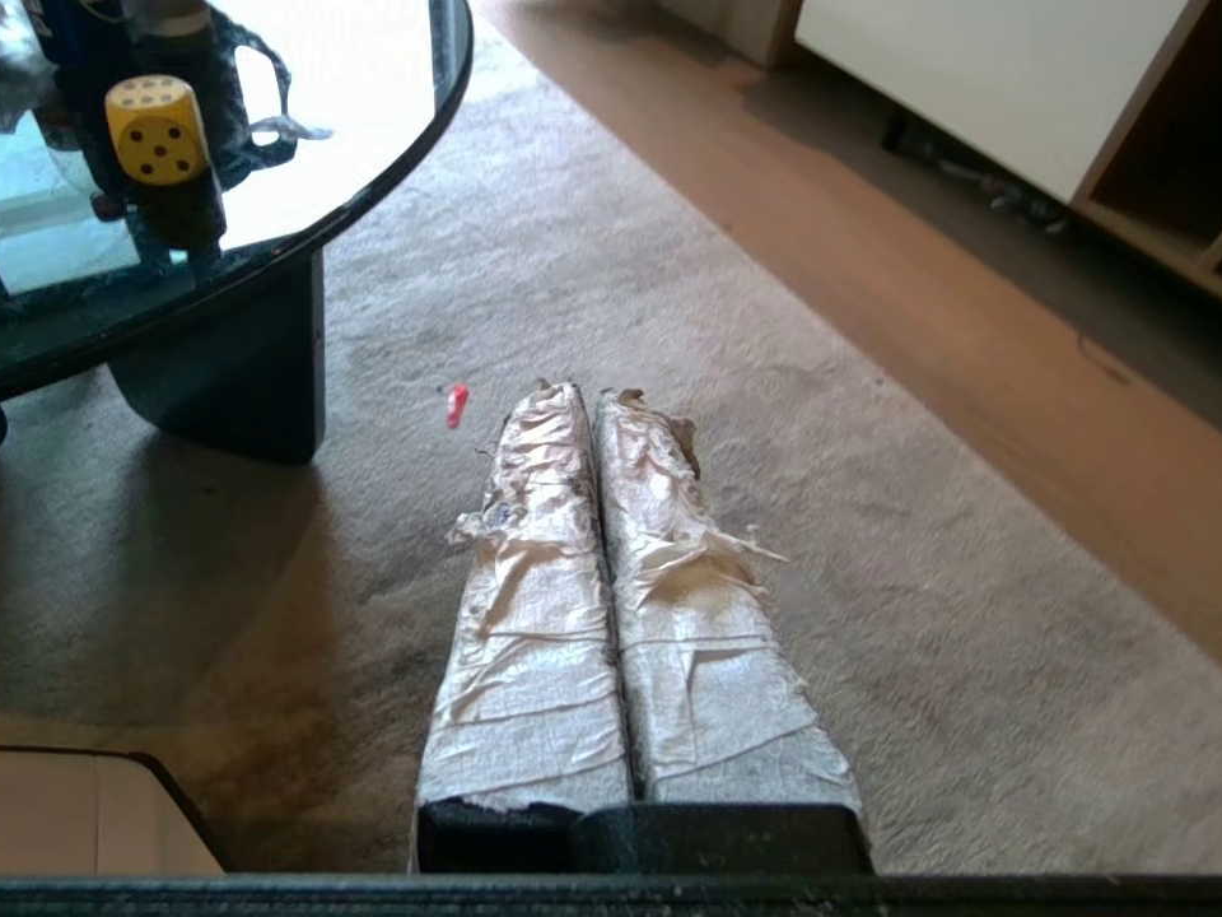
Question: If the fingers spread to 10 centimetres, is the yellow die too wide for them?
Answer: No

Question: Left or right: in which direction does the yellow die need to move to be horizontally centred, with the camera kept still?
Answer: Right

